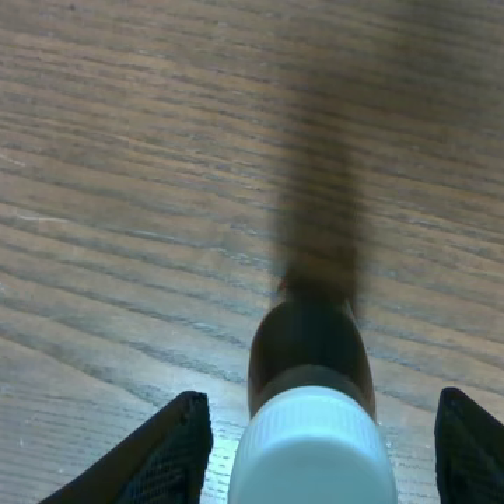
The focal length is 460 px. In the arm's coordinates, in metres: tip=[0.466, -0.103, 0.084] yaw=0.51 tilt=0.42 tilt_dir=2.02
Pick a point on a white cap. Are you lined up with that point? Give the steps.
White cap: pixel (312, 459)
Where the gripper would land: (307, 414)
Offset right in the picture ≈ 0.001 m
Offset up in the picture ≈ 0.002 m
Picture right, in the arm's axes = (cos(yaw), sin(yaw)) = (cos(0.51), sin(0.51)) = (0.873, 0.488)
Picture up, in the arm's axes = (-sin(yaw), cos(yaw)) = (-0.488, 0.873)
Move = offset right · picture right + offset up · picture up = 0.001 · (0.873, 0.488) + 0.002 · (-0.488, 0.873) = (0.000, 0.002) m
Target = tip + move = (0.466, -0.103) + (0.000, 0.002) = (0.466, -0.101) m
Distance to move = √(0.000² + 0.002²) = 0.002 m
Lined up (within 0.02 m)? 0.002 < 0.02, so yes
